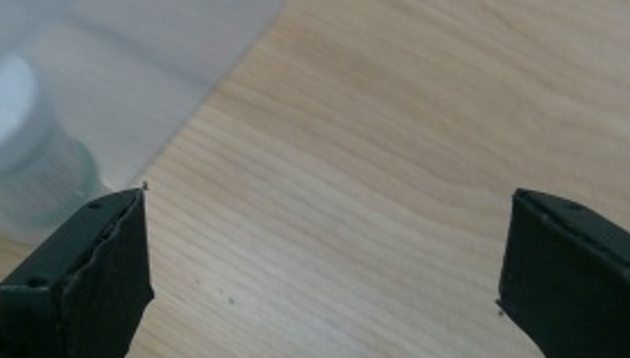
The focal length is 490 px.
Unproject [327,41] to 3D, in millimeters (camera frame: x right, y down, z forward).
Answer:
(5, -64, 232)

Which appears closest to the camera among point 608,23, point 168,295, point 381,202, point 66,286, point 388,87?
point 66,286

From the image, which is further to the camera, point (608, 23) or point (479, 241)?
point (608, 23)

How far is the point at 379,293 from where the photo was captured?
17.7 centimetres

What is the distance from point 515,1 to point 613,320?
0.21 m

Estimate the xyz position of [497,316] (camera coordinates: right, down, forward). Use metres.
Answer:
(0.063, 0.048, 0.176)

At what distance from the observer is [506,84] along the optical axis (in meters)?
0.23

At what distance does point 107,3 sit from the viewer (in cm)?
15.3

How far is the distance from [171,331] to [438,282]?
9.6cm

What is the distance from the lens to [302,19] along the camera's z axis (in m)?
0.24

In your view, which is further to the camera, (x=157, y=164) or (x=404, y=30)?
(x=404, y=30)

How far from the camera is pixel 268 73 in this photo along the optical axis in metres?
0.22

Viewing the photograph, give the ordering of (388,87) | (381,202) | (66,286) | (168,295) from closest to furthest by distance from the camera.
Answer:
(66,286), (168,295), (381,202), (388,87)

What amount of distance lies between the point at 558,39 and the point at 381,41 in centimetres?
8.3

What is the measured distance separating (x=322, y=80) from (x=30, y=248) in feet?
0.45

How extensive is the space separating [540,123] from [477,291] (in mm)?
82

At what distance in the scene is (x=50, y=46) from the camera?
141 millimetres

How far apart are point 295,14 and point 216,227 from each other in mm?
116

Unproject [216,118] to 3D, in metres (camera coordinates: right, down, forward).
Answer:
(-0.042, -0.026, 0.209)

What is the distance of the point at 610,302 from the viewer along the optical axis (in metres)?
0.07

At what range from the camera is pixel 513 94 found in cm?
22.3

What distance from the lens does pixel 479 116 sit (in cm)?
21.6

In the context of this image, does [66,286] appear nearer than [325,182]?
Yes
